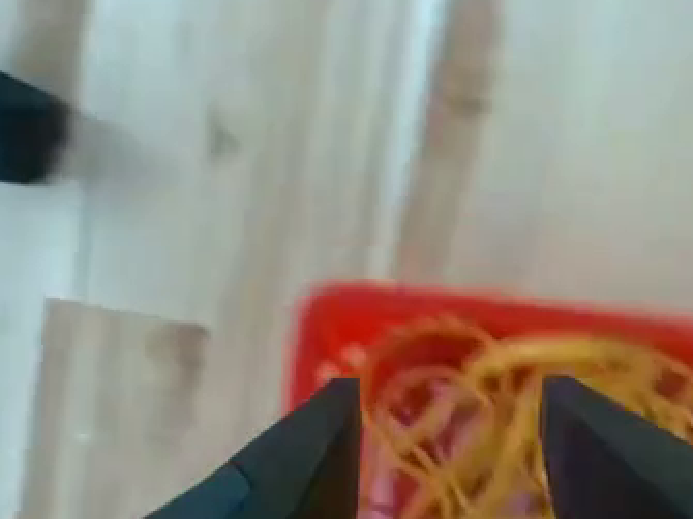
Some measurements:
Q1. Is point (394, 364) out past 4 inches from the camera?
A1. Yes

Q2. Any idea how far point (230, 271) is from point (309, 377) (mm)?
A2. 35 millimetres

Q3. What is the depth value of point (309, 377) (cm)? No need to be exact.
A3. 18 centimetres

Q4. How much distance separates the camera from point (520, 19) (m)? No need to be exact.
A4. 0.17 metres

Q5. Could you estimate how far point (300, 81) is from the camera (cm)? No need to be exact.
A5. 18 centimetres

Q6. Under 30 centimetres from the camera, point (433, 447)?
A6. Yes

